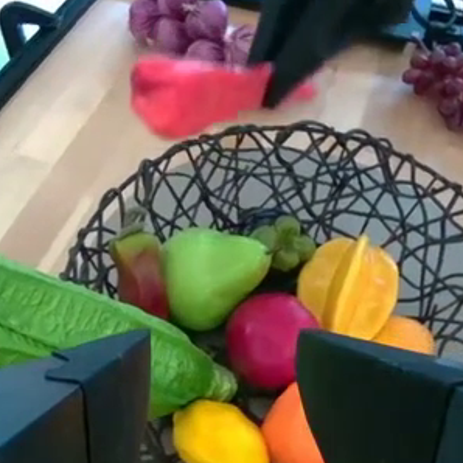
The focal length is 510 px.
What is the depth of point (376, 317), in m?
0.365
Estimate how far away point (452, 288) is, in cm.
39.4
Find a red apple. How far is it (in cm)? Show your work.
Location: (266, 322)
Edge pixels: (247, 382), (286, 294)
Apparent size = sqrt((286 - 247)^2 + (382 - 294)^2) = 96 px
Actual size: about 6.8 cm
Depth = focal length * actual size / apparent size = 510 * 6.8 / 96 = 36.1 cm
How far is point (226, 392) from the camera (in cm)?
34.9
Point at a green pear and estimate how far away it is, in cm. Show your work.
Location: (215, 266)
Edge pixels: (201, 329), (222, 232)
Apparent size = sqrt((222 - 201)^2 + (329 - 232)^2) = 99 px
Actual size: about 7.4 cm
Depth = focal length * actual size / apparent size = 510 * 7.4 / 99 = 38.1 cm
